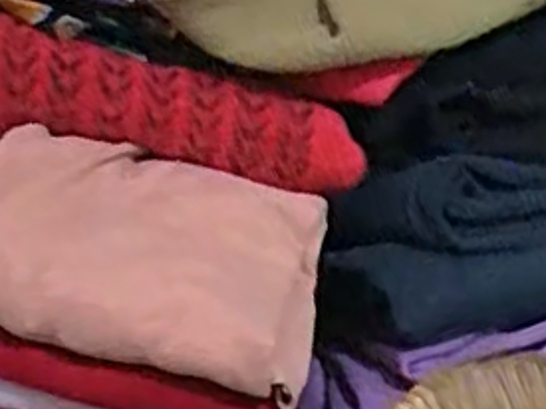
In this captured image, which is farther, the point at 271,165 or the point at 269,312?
the point at 271,165

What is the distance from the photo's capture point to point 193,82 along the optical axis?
677 mm

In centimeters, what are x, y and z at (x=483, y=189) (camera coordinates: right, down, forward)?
(12.8, -0.9, 69.6)

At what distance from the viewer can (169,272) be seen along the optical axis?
2.032ft

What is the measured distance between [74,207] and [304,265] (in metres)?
0.140

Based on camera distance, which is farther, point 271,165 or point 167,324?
point 271,165

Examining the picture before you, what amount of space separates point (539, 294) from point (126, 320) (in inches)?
10.17

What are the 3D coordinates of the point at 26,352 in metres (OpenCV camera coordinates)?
(-0.137, 0.082, 0.612)

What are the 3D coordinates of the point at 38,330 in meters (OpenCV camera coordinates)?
(-0.127, 0.069, 0.599)

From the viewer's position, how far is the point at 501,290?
27.19 inches

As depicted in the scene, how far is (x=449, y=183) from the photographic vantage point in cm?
69.5

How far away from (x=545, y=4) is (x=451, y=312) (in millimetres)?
207

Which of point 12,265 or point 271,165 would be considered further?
point 271,165

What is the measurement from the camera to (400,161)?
0.698 meters

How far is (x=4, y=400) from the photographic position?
0.651 m

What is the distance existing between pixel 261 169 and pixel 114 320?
0.149 metres

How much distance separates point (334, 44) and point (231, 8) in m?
0.067

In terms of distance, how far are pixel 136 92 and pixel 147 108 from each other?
12 millimetres

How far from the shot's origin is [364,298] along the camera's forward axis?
710 mm

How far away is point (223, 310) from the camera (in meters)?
0.602

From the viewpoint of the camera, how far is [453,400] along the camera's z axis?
0.430m
